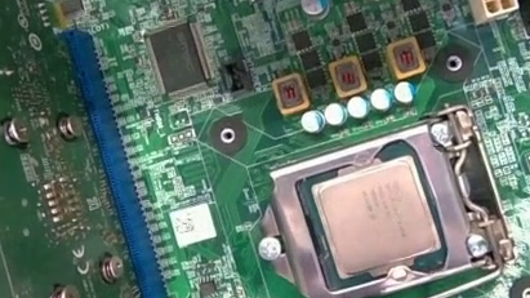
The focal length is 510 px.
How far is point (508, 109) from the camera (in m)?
0.158
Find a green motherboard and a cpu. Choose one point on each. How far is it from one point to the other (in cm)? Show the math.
Green motherboard: pixel (515, 130), depth ≈ 15.8 cm
Cpu: pixel (375, 219), depth ≈ 15.5 cm
Offset across the image ≈ 5.1 cm
Depth offset = 15.8 − 15.5 = 0.3 cm
Straight-line distance = √(offset across the image² + depth offset²) = √(5.1² + 0.3²) = 5.1 cm
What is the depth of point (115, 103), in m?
0.167
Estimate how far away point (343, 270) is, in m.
0.156
